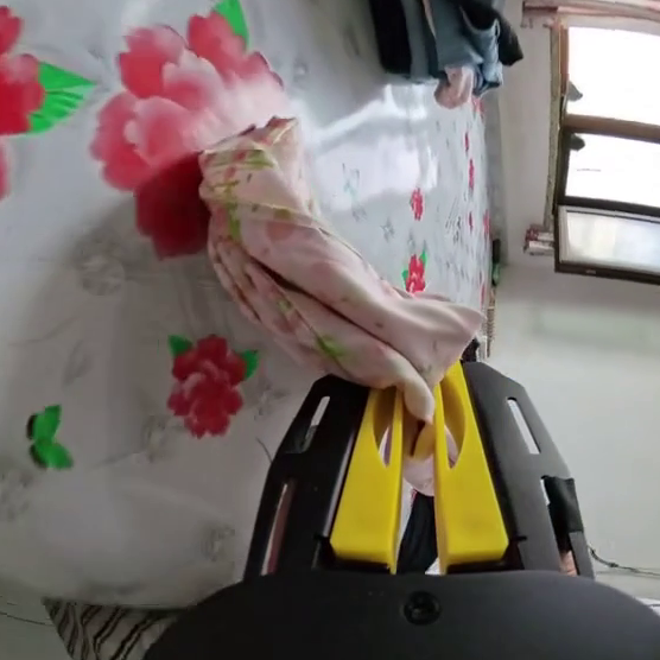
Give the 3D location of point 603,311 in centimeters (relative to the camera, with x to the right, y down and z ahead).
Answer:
(164.7, -14.1, 157.4)

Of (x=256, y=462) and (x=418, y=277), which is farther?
(x=418, y=277)

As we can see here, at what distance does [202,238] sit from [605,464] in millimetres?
1853

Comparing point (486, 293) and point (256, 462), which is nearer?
point (256, 462)

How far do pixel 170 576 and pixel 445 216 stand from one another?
2.969 feet

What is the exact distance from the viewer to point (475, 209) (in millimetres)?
1229

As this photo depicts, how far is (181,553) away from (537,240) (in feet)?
6.978

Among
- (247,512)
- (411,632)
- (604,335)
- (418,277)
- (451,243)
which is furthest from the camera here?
(604,335)

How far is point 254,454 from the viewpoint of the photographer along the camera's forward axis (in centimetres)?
29.4

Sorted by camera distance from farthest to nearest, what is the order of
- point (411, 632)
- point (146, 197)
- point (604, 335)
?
1. point (604, 335)
2. point (146, 197)
3. point (411, 632)

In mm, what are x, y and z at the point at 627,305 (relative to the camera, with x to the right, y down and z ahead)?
(1809, -186, 1507)

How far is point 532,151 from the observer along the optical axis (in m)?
1.387

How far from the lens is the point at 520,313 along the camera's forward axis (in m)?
1.837

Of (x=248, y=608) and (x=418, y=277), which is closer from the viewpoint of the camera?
(x=248, y=608)

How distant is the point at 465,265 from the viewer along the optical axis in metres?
1.132

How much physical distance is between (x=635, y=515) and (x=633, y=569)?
0.897 feet

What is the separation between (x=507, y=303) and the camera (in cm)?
191.9

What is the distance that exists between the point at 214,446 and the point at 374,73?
0.513 meters

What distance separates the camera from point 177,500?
22.6 cm

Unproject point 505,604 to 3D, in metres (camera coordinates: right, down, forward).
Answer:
(0.025, 0.046, 0.038)

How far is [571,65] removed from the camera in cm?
110.5

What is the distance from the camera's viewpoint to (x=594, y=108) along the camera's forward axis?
120.1 cm
